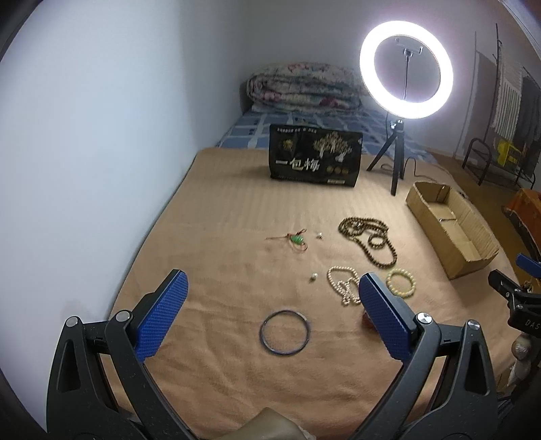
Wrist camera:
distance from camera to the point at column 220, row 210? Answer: 458 mm
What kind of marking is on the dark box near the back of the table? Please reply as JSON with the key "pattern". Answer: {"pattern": "floral"}
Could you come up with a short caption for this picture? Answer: Jewelry laid out under a ring light
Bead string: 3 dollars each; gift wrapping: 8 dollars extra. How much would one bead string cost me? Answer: One bead string costs 3 dollars.
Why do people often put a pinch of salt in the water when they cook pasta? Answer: It seasons the pasta as it cooks, so it tastes less bland.
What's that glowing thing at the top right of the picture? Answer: A ring light
